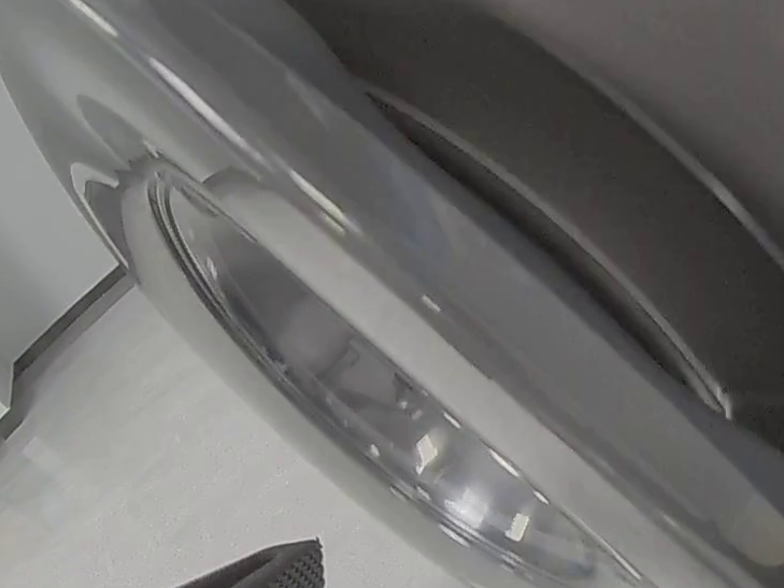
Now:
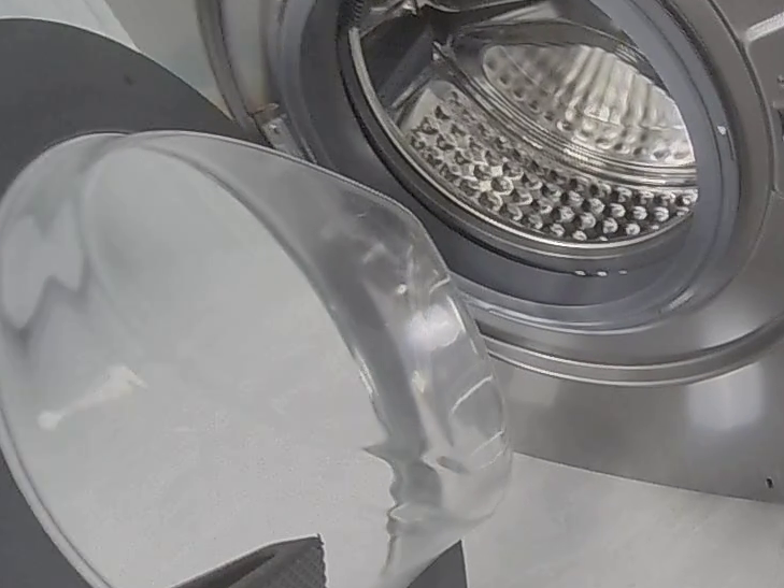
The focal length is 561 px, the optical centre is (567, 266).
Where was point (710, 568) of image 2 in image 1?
out of view
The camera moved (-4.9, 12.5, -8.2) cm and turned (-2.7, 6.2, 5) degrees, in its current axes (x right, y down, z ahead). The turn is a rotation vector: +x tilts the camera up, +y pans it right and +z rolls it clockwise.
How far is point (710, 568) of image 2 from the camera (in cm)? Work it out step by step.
Same point in image 1: out of view, so can't triangulate
Estimated depth ~ 54.5 cm
